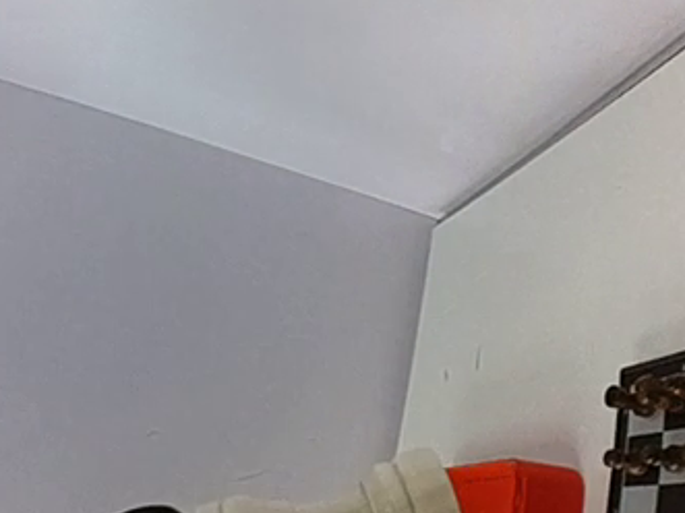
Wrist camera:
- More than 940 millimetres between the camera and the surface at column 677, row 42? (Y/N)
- N
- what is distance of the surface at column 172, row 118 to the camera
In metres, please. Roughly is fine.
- ~0.79 metres
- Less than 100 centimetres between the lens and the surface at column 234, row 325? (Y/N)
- Y
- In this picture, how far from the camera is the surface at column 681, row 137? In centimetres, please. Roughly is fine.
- ~46 centimetres
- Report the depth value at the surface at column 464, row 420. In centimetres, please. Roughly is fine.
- ~65 centimetres
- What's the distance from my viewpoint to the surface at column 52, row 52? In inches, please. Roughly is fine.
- ~27 inches
